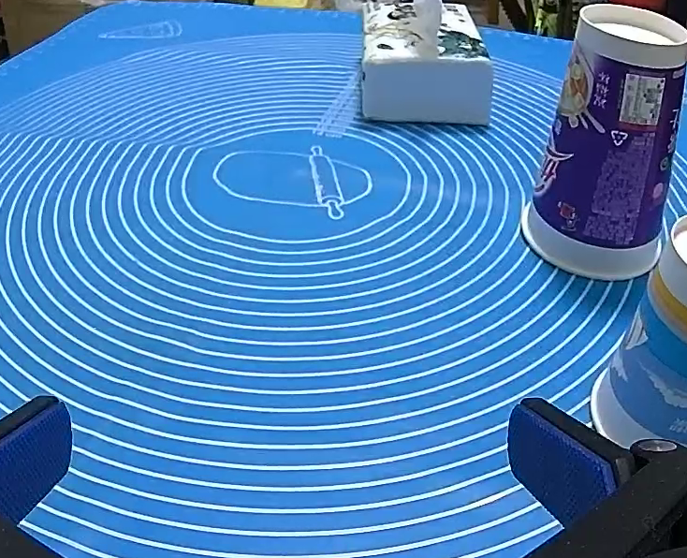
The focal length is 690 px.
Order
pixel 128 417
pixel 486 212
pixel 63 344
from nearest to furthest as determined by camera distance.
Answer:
pixel 128 417
pixel 63 344
pixel 486 212

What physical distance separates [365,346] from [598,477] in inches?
8.29

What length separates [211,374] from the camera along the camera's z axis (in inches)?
11.55

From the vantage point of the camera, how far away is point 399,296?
1.107 ft

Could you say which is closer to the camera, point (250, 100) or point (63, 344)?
point (63, 344)

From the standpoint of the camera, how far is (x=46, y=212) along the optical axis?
15.42 inches

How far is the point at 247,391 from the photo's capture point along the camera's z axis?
28.6 centimetres

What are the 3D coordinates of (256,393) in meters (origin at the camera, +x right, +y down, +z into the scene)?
(-0.035, 0.047, 0.285)

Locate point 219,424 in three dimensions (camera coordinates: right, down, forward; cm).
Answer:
(-4.8, 5.8, 27.1)

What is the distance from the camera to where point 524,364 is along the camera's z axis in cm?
30.0

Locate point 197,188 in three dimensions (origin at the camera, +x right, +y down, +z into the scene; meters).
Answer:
(-0.088, -0.054, 0.414)

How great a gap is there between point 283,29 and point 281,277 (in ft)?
1.275

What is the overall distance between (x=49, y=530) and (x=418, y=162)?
1.026 feet

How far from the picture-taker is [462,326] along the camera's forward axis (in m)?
0.320

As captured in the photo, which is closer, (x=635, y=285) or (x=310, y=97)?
(x=635, y=285)

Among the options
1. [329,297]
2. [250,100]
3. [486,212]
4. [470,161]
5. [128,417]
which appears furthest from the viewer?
[250,100]

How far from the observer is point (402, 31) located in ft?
1.571

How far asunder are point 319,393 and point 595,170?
0.550 feet

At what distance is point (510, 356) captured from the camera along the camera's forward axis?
0.304m

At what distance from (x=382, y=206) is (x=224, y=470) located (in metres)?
0.196

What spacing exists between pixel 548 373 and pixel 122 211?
252 mm

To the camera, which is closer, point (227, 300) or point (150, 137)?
point (227, 300)

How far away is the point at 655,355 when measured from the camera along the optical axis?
9.24 inches
